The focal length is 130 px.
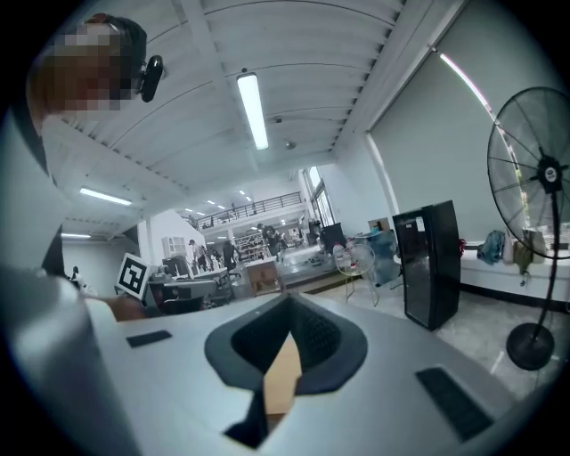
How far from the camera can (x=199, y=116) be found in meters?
1.321

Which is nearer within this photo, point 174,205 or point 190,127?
point 190,127

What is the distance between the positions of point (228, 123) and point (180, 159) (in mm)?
1205

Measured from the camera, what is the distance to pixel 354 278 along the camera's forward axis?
2.447m

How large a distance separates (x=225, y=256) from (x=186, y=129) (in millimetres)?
3374

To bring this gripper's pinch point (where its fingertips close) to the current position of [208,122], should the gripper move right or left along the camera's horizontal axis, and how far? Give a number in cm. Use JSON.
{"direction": "left", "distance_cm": 114.6}

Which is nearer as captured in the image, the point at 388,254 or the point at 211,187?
the point at 388,254

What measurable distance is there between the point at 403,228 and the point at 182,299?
1400 mm

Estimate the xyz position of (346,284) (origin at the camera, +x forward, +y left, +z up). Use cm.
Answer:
(208.5, -100.6, -101.6)

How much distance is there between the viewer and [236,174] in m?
3.053

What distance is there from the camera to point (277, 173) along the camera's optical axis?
3.121 m

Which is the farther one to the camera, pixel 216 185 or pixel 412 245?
pixel 216 185

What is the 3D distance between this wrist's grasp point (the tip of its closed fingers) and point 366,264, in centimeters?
240.2

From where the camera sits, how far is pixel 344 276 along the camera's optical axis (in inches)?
97.72

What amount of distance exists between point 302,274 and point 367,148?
2974 millimetres

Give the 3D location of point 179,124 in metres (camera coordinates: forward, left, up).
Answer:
(1.281, 1.517, 1.414)

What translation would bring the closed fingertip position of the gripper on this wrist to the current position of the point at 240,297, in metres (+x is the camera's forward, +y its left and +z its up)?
(2.846, 1.180, -1.705)

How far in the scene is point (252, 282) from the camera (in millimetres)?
2675

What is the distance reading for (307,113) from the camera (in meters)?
1.828

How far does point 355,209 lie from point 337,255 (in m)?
1.219

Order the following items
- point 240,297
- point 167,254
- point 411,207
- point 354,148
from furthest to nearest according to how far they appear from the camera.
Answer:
point 167,254 > point 240,297 > point 354,148 > point 411,207

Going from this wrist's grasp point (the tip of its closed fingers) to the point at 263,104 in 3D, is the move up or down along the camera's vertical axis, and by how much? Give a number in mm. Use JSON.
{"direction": "up", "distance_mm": 1758}

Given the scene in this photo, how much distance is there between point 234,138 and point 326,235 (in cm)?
299.0

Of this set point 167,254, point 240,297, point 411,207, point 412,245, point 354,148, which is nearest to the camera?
point 412,245

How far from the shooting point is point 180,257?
3380mm

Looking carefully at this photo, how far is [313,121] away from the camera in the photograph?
2.043 meters

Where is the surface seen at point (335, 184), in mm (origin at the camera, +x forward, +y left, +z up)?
(3801, -1410, 1226)
